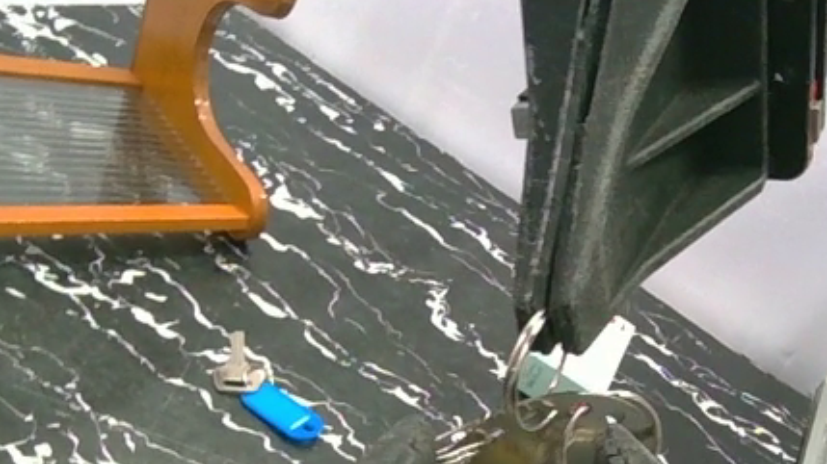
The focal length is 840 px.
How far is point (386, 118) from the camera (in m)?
0.814
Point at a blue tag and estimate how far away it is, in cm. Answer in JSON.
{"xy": [292, 420], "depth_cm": 43.5}
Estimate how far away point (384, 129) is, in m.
0.794
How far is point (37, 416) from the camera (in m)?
0.371
